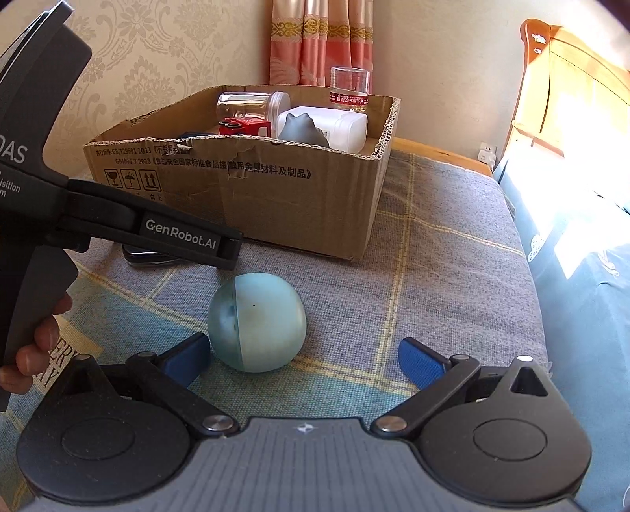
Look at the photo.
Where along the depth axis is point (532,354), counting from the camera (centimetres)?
14.4 centimetres.
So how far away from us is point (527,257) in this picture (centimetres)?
66.9 centimetres.
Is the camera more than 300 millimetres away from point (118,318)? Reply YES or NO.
NO.
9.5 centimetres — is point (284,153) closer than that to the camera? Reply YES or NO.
NO.
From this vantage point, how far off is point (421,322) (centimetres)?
16.5 centimetres.
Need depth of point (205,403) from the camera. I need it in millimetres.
63 millimetres.
